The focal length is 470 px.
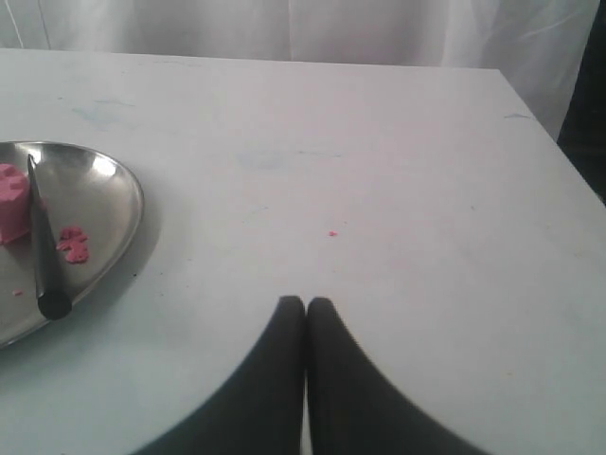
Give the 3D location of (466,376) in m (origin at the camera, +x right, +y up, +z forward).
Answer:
(0.100, -0.104, 0.288)

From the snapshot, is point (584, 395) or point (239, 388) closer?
point (239, 388)

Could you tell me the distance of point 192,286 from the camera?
34.5 cm

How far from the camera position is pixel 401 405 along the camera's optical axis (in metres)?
0.068

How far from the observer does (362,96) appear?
2.057ft

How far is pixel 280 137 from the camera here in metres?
0.533

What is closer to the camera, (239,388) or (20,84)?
(239,388)

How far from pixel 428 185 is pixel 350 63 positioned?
0.358 meters

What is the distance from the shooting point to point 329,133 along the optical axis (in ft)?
1.778

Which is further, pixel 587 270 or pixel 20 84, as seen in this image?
pixel 20 84

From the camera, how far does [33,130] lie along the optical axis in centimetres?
53.8

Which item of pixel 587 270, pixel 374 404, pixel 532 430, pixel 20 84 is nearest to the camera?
pixel 374 404

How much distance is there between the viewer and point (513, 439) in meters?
0.257

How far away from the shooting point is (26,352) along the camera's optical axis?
0.298 meters

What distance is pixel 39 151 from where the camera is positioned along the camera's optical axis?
1.517ft

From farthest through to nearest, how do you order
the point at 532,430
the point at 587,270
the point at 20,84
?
the point at 20,84 → the point at 587,270 → the point at 532,430

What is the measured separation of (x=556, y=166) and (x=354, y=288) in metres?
0.285

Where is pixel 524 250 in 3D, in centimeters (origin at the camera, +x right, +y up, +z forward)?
(18.0, -3.6, 38.2)

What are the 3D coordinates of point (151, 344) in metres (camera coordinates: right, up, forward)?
(-0.098, -0.089, 0.303)

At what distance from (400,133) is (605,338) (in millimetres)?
302

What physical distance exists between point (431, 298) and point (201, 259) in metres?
0.178

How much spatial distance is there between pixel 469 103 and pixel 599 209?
23.3cm

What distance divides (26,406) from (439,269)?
0.944 feet
